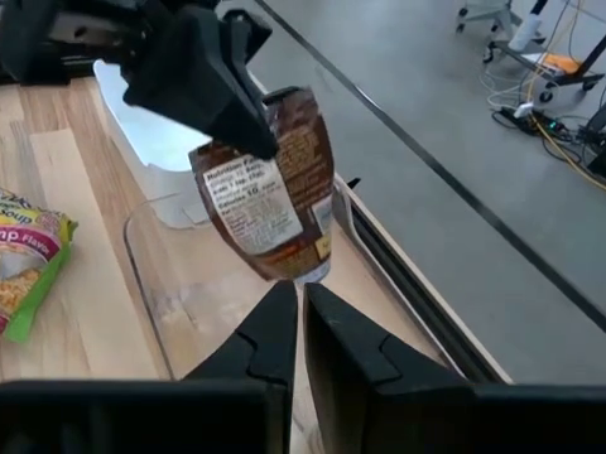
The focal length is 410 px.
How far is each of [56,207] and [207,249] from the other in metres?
0.152

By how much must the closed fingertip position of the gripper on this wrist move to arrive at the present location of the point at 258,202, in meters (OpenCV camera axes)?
(-0.024, -0.032, 0.108)

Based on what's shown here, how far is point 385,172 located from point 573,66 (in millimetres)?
1839

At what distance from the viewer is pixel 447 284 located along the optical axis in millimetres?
1641

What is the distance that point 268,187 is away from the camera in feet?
0.715

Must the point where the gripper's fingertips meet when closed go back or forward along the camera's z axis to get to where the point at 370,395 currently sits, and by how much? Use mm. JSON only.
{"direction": "back", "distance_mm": 50}

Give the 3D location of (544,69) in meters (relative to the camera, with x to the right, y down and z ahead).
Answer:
(1.587, -1.040, 2.875)

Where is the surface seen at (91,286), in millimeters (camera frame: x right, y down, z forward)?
(-179, 51, 331)

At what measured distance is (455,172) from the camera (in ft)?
7.128

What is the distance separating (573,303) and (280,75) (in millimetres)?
1865

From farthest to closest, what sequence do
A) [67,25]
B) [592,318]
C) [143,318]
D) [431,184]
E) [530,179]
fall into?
[530,179], [431,184], [592,318], [143,318], [67,25]

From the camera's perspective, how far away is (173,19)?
7.24 inches

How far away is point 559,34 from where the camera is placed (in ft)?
10.301

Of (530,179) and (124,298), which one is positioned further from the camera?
(530,179)

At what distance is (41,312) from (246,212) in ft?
0.695

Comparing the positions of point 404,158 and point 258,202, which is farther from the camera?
point 404,158

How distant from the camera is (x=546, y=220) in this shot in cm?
207.3

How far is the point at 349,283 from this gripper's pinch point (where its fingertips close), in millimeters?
296

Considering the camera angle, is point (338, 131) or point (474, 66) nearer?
point (338, 131)

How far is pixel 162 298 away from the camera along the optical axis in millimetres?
341

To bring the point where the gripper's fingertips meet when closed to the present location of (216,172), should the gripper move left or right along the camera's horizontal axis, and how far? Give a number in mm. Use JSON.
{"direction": "left", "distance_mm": 46}

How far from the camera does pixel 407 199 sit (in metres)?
1.929

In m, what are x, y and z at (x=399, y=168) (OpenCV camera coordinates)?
(0.469, -0.290, 2.084)

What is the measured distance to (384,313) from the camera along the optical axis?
38.8 cm

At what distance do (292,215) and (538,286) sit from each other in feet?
5.978

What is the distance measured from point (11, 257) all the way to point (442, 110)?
263.3 cm

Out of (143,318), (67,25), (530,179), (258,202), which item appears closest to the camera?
(67,25)
